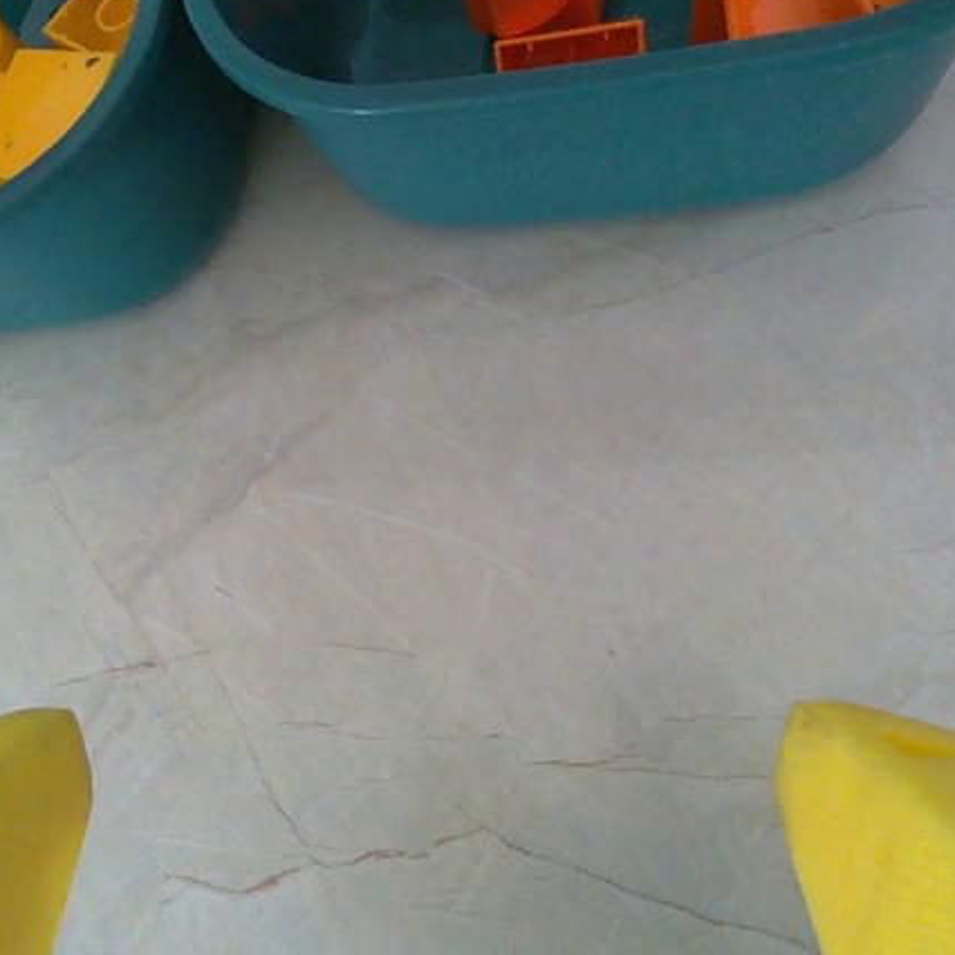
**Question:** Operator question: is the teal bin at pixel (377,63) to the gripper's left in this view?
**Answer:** yes

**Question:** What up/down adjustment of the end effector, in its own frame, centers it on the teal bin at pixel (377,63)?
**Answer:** up 54 mm

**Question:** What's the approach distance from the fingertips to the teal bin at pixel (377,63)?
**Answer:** 186 mm

